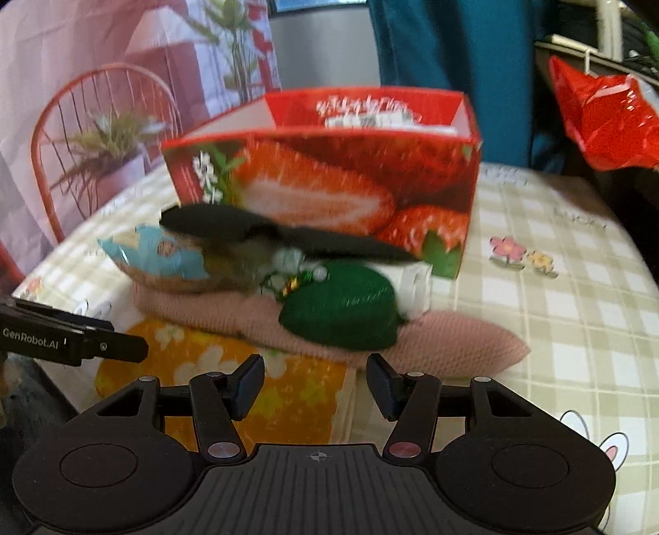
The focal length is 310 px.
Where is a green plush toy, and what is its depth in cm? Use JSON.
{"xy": [342, 303], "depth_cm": 16.3}
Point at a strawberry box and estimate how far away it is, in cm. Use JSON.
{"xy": [385, 164], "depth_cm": 20.2}
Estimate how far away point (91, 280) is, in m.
0.333
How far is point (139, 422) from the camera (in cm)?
6.0
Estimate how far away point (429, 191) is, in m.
0.203
